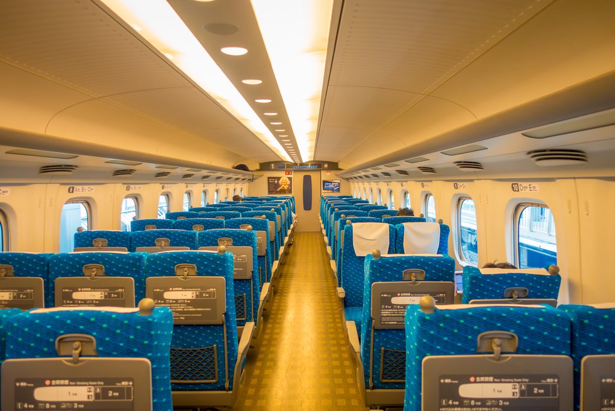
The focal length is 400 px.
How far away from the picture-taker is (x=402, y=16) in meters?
2.55

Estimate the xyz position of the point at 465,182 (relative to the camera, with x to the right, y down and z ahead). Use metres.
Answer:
(2.92, -0.43, 7.31)

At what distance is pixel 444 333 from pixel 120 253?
2.51 meters

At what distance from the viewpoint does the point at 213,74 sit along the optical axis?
4723mm

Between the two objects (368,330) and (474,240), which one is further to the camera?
(474,240)

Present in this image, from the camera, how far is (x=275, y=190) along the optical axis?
22719 mm

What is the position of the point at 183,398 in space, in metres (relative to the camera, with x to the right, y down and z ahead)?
(-0.99, 1.54, 3.17)

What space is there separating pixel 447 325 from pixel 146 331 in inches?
48.1

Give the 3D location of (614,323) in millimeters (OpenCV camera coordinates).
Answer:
(1216, 467, 1571)

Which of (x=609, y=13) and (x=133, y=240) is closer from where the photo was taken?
(x=609, y=13)

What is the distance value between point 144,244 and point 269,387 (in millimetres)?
2285

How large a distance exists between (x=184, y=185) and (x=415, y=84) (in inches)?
404

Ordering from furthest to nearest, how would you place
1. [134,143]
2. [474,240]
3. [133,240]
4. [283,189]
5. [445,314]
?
[283,189] → [474,240] → [134,143] → [133,240] → [445,314]

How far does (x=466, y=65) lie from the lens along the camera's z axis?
3.34 meters

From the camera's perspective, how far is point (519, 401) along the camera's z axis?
1551 millimetres

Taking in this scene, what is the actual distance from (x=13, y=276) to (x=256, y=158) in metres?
15.7

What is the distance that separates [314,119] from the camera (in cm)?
848

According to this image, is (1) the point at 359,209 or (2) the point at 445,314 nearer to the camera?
(2) the point at 445,314

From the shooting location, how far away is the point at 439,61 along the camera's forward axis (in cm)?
333

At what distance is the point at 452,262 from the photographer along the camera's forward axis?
10.3 ft

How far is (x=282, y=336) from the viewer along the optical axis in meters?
6.06

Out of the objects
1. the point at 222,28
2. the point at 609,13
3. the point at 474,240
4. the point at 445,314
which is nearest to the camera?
the point at 445,314

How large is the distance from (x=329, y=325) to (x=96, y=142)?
14.8 ft
